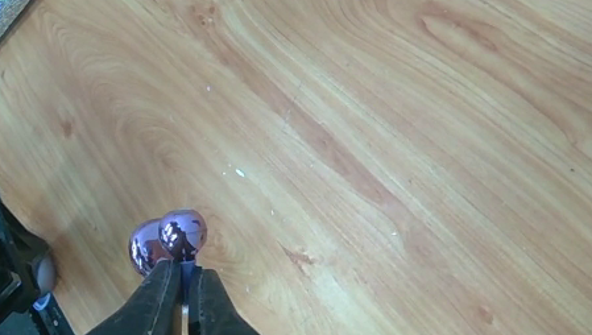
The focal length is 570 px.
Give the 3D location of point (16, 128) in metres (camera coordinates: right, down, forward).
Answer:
(-0.277, -0.040, 0.531)

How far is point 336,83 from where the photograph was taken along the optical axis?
1.192ft

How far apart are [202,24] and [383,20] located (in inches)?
5.56

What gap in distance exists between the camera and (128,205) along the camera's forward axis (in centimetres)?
44.0

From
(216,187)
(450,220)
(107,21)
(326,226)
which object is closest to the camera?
(450,220)

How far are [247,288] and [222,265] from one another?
26 mm

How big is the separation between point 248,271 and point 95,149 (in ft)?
0.614

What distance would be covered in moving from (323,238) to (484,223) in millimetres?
92

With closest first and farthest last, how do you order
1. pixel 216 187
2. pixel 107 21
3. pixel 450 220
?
pixel 450 220 → pixel 216 187 → pixel 107 21

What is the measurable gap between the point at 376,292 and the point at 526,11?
16.7 centimetres

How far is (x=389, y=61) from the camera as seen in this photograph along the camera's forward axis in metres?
0.348

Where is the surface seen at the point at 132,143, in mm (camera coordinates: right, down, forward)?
(-133, -20, 447)

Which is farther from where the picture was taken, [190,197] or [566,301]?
[190,197]

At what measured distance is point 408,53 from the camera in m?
0.343

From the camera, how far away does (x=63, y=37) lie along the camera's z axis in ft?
1.669

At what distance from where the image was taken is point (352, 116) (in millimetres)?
355

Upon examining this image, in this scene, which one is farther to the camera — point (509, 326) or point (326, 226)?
point (326, 226)

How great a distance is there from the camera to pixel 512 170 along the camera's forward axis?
0.307 metres

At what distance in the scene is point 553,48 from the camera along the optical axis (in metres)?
0.306

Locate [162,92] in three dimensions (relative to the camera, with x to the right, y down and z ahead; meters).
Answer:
(-0.105, -0.058, 0.436)

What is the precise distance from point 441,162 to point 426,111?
0.100 ft

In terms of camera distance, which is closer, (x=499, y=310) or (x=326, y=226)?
(x=499, y=310)

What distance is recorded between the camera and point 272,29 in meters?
0.393
